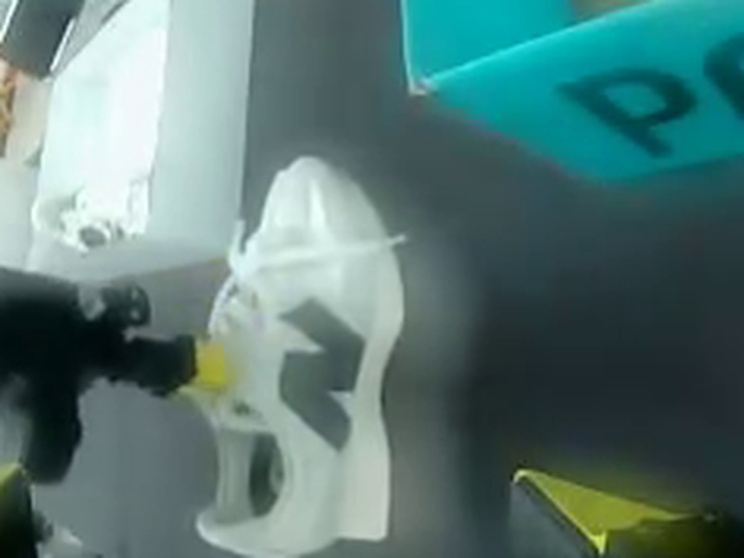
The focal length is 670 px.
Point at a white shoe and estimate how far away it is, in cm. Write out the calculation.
Position in the image: (310, 304)
Endpoints: (287, 557), (318, 158)
Size in the image = sqrt((318 - 287)^2 + (557 - 158)^2) = 400 px
Real size ≈ 27.5 cm
Depth = focal length * real size / size in the image = 670 * 27.5 / 400 = 46.1 cm
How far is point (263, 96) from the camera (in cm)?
64.0
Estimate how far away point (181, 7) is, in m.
0.624
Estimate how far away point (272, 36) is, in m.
0.646
